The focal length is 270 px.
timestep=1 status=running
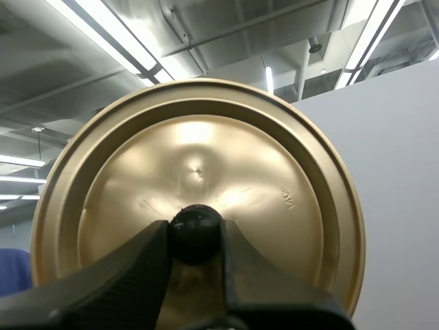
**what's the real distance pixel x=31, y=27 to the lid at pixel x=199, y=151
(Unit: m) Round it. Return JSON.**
{"value_m": 2.3}

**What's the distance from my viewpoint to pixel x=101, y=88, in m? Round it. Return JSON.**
{"value_m": 2.5}

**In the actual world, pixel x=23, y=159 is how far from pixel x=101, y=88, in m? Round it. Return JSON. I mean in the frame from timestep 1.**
{"value_m": 2.0}

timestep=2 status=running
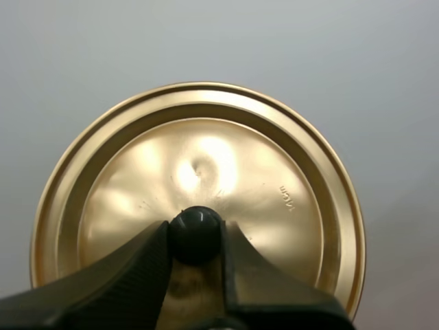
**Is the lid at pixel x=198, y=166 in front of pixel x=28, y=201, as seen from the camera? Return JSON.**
{"value": true}

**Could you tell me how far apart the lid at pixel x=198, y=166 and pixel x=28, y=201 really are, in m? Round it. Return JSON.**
{"value_m": 0.3}

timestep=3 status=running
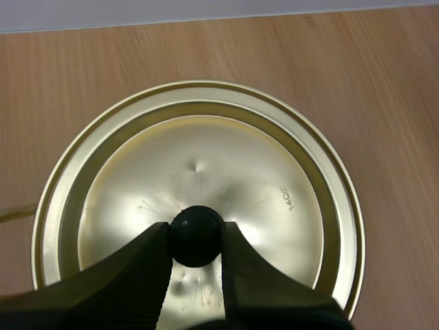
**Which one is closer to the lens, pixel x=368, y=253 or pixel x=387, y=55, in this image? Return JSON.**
{"value": "pixel x=368, y=253"}

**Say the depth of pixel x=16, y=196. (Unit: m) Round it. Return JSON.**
{"value_m": 0.2}

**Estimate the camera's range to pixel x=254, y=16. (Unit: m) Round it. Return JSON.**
{"value_m": 0.3}

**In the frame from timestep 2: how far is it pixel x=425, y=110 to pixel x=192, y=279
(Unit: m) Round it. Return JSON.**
{"value_m": 0.4}

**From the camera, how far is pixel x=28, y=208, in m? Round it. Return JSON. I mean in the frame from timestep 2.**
{"value_m": 0.3}

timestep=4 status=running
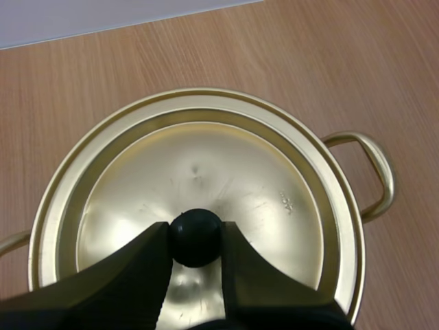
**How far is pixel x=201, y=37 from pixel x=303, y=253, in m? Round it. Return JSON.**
{"value_m": 0.2}

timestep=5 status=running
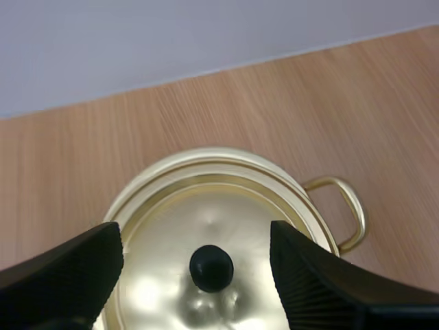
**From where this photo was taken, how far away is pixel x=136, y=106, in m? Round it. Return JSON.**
{"value_m": 0.3}

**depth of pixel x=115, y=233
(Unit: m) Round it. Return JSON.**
{"value_m": 0.1}

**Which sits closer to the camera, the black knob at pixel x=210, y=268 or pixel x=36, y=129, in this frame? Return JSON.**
{"value": "black knob at pixel x=210, y=268"}

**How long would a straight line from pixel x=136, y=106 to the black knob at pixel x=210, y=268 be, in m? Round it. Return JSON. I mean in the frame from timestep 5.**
{"value_m": 0.2}

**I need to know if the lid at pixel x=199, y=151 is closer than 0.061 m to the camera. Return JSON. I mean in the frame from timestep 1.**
{"value": false}

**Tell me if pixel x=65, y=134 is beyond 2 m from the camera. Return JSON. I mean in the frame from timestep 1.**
{"value": true}

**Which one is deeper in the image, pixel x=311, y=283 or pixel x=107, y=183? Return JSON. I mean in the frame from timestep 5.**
{"value": "pixel x=107, y=183"}

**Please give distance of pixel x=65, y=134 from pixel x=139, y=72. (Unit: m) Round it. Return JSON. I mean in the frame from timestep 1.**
{"value_m": 2.4}

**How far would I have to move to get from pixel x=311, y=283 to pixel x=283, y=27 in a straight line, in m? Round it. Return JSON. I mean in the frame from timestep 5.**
{"value_m": 0.3}

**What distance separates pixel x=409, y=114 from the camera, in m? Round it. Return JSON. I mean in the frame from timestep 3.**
{"value_m": 0.3}

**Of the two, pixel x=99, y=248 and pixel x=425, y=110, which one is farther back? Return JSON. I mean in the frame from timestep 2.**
{"value": "pixel x=425, y=110"}

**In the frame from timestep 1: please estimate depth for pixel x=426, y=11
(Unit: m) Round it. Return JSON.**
{"value_m": 2.9}

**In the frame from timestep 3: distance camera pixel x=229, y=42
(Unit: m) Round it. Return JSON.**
{"value_m": 0.3}

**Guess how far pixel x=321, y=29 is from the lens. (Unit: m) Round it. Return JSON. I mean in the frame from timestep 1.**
{"value_m": 2.2}

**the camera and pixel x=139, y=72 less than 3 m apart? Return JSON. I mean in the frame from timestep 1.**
{"value": true}

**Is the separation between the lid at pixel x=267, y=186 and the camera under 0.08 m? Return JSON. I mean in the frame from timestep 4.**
{"value": false}

